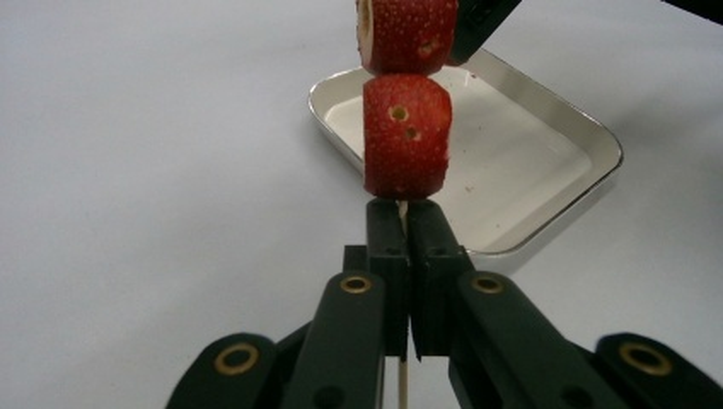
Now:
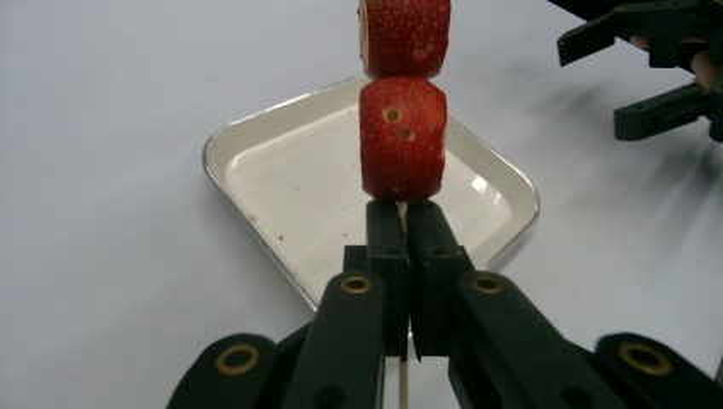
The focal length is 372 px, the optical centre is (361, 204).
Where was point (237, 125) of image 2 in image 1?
[336, 79]
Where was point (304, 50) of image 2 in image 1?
hidden
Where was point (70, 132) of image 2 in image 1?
[191, 86]
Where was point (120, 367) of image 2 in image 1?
[255, 266]
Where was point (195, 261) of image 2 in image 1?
[307, 190]
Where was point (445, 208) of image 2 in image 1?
[527, 157]
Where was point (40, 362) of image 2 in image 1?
[193, 257]
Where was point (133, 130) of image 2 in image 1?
[242, 86]
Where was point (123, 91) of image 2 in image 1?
[229, 55]
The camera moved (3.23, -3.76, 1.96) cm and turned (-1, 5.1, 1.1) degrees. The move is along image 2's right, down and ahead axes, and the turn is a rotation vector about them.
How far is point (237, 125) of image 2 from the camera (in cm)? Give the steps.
In image 1: (336, 79)
Lens distortion: small
With the camera's turn undone = (336, 79) rotated by (1, -5.1, -1.1) degrees = (300, 71)
Disparity in x = 300 − 237 = 63 px
Pixels from centre = 300 − 361 = -61 px
Depth = (focal length × move right − pixels from centre × move ahead) ÷ disparity = (372 × 3.23 − (-61) × 1.96) ÷ 63 = (1201.56 − (-119.56)) ÷ 63 = 1321.12 ÷ 63 = 21.0 cm
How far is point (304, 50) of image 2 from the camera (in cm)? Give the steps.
In image 1: hidden, so can't triangulate
Estimated depth ≈ 30.1 cm
